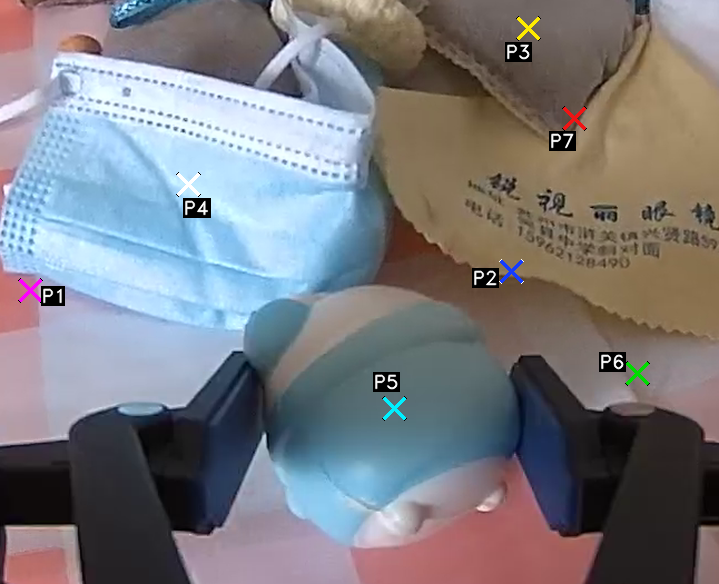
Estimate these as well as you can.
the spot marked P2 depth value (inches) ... 7.6
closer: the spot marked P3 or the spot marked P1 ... spot marked P1
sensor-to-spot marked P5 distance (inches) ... 4.8
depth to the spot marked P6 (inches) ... 7.2
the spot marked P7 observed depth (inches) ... 8.9
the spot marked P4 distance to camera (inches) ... 7.0
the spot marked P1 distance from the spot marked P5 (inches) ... 4.3
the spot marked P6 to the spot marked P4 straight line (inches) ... 4.3
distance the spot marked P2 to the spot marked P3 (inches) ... 3.3
